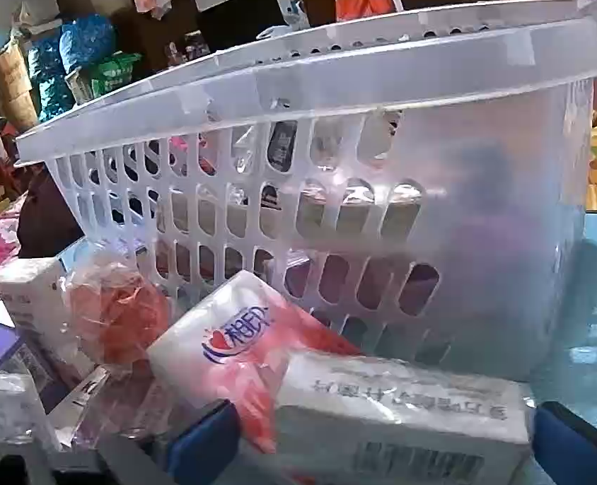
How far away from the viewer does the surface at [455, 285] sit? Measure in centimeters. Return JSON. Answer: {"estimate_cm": 15.5}
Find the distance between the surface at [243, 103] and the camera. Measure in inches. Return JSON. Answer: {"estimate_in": 5.6}
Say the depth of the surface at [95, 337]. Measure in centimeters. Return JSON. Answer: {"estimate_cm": 19.1}
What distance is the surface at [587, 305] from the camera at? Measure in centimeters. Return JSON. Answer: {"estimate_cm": 20.3}
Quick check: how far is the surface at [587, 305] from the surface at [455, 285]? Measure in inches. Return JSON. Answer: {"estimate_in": 3.6}
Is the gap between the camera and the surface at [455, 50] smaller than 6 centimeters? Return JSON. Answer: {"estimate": false}
